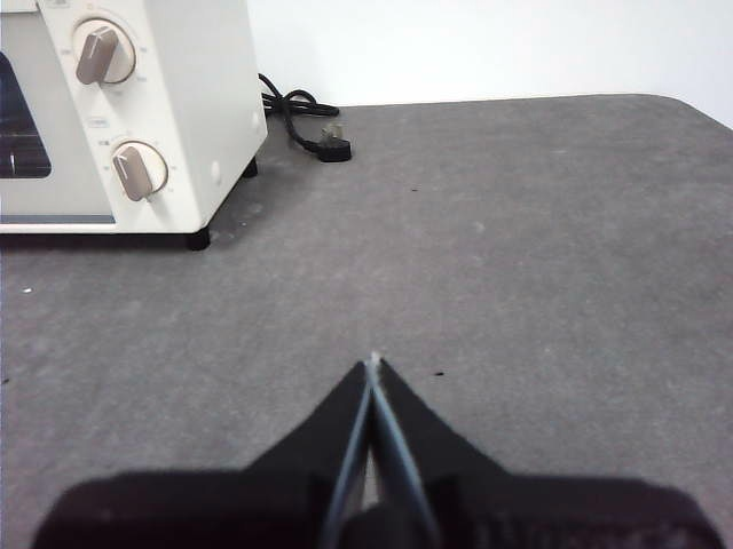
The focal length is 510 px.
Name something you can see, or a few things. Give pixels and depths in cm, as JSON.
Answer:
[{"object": "oven", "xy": [195, 103], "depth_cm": 36.4}]

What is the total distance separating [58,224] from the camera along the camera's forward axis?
0.383 m

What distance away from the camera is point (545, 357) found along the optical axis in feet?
0.989

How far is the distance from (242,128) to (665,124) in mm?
496

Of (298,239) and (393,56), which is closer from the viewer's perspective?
(298,239)

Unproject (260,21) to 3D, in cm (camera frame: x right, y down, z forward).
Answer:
(-15.0, -33.0, 67.8)

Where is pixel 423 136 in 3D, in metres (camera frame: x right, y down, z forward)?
(0.057, -0.164, 0.619)

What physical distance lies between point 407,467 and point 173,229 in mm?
338

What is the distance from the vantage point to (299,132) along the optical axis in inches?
25.40

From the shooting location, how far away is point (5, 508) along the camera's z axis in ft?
0.754

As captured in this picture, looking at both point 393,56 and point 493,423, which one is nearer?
point 493,423

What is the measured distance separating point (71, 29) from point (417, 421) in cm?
32.5

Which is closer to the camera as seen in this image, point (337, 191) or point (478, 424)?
point (478, 424)

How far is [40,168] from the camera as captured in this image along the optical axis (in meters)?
0.359

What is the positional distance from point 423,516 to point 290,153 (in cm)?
54.8

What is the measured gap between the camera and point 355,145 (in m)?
0.601

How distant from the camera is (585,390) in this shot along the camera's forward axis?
28.1 centimetres

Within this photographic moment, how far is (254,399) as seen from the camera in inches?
11.06
